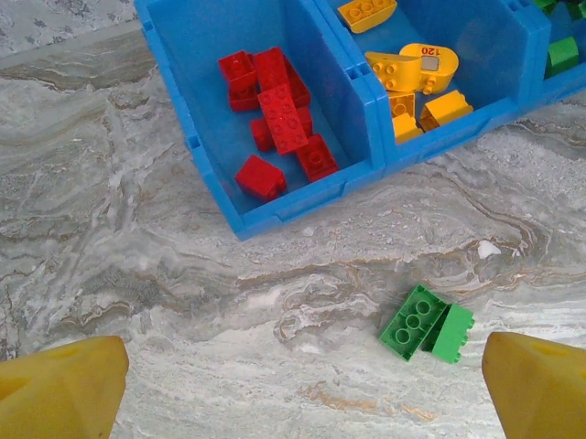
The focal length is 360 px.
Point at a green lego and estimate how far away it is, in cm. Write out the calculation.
Position in the image: (412, 324)
Edge pixels: (393, 350), (433, 294)
Size in pixels = √((433 − 393)² + (350 − 294)²) = 69 px
Actual size ≈ 6.3 cm
Distance from the camera = focal length × actual size ÷ size in pixels = 360 × 6.3 ÷ 69 = 32.9 cm
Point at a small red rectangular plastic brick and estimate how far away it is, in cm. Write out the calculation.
Position in the image: (259, 178)
Edge pixels: (253, 195), (271, 164)
Size in pixels = √((271 − 253)² + (195 − 164)²) = 36 px
Actual size ≈ 3.6 cm
Distance from the camera = focal length × actual size ÷ size in pixels = 360 × 3.6 ÷ 36 = 36.0 cm
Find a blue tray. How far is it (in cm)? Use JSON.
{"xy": [499, 38], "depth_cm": 32.5}
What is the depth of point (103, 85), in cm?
45.3
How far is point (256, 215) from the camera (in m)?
0.33
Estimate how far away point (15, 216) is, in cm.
40.8
